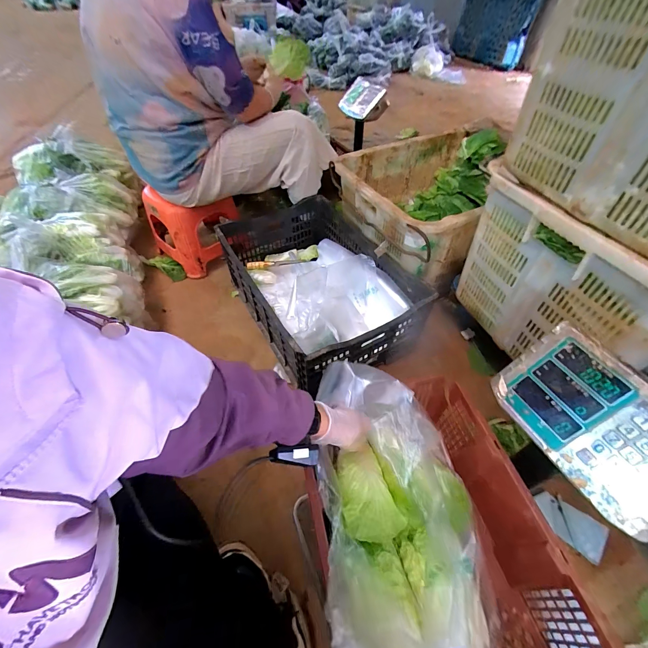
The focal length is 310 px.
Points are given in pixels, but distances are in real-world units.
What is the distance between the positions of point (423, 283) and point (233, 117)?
705 millimetres

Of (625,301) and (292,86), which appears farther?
(292,86)

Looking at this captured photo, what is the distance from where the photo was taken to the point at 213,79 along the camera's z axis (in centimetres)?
77.7

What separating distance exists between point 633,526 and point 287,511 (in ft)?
1.894

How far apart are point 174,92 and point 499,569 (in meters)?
1.224

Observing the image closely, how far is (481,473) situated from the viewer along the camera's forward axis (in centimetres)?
56.6

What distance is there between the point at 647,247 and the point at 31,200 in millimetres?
1587

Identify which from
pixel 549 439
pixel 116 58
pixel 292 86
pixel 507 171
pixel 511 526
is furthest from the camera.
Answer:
pixel 292 86

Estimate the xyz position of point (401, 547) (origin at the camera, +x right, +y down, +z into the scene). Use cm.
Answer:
(12.3, 35.6, 49.6)

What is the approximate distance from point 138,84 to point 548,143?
0.882 m

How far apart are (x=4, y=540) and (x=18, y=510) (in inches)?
0.54

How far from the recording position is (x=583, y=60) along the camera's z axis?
442 millimetres

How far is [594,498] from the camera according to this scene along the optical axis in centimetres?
40.1

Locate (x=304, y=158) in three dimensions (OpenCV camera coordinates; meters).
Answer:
(-0.063, -0.524, 0.991)

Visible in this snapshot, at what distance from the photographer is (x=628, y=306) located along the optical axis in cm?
47.4

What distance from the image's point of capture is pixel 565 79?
46.7 cm

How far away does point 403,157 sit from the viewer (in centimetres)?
115.0

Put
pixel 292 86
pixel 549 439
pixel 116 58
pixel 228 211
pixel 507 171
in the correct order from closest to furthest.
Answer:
pixel 549 439
pixel 507 171
pixel 116 58
pixel 228 211
pixel 292 86

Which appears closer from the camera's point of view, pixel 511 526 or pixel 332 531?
pixel 332 531

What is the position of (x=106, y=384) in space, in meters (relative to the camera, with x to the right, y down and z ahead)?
(-0.130, 0.036, 0.186)

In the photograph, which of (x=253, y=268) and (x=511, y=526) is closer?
(x=511, y=526)

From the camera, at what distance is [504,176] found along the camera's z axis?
591mm

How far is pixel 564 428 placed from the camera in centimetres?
43.7
